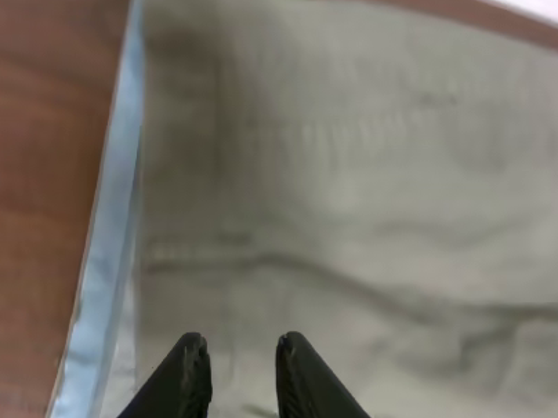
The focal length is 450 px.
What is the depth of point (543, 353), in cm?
25.9
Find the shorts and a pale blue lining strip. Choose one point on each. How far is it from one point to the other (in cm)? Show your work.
Shorts: pixel (380, 168), depth ≈ 26.0 cm
Pale blue lining strip: pixel (98, 293), depth ≈ 20.0 cm
Offset across the image ≈ 15.5 cm
Depth offset = 26.0 - 20.0 = 6.0 cm
Distance = √(offset across the image² + depth offset²) = √(15.5² + 6.0²) = 16.6 cm
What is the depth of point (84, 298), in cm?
19.8
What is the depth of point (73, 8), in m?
0.233
